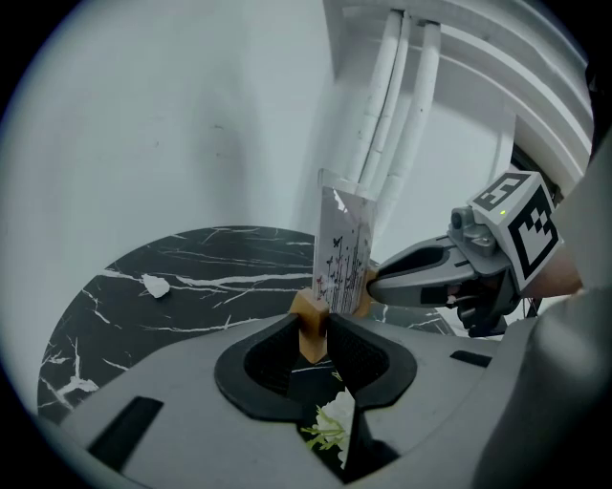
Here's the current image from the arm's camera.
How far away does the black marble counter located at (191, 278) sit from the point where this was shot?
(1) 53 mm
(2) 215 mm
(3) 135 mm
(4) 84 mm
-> (2) 215 mm
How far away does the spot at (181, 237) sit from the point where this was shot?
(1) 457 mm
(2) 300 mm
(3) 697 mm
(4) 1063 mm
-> (2) 300 mm
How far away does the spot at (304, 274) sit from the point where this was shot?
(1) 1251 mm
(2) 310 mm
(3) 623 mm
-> (2) 310 mm
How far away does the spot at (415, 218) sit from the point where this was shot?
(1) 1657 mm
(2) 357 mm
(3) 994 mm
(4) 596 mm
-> (4) 596 mm
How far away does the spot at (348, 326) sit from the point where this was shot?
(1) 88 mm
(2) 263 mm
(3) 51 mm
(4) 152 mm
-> (1) 88 mm
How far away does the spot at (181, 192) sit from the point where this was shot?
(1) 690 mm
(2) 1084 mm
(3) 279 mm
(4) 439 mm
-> (3) 279 mm
